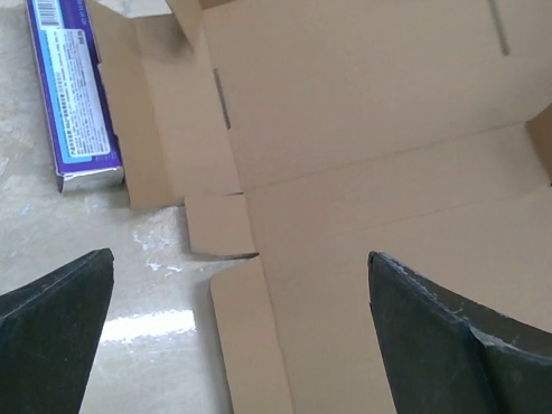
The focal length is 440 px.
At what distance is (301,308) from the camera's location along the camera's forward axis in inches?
15.15

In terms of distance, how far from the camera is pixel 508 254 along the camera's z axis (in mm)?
356

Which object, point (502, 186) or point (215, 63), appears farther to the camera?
point (215, 63)

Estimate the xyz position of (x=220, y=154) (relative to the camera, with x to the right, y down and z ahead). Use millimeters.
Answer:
(-51, -47, 395)

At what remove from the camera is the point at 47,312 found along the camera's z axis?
10.0 centimetres

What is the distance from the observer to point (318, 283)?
382 millimetres

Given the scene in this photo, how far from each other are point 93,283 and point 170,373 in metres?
0.23

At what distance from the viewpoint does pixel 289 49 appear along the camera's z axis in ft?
1.31

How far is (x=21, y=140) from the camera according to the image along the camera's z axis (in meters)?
0.35

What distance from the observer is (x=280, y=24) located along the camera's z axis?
40.1 centimetres

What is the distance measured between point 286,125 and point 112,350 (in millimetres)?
234

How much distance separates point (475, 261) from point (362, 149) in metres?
0.13

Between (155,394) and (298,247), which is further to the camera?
(298,247)

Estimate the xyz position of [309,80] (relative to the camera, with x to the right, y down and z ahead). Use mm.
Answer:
(30, -116, 395)

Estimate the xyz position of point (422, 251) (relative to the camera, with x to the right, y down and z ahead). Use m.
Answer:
(0.121, 0.036, 0.367)

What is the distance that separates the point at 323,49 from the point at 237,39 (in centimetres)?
8.1

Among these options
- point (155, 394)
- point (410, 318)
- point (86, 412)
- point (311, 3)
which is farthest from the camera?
point (311, 3)

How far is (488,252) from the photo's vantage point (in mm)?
359

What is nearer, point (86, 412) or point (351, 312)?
point (86, 412)

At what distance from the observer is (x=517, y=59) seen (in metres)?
0.37

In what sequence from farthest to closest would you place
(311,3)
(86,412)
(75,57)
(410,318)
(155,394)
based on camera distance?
(311,3)
(75,57)
(155,394)
(86,412)
(410,318)

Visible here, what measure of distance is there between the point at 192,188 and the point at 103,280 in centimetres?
24.6

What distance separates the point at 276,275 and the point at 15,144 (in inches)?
9.58
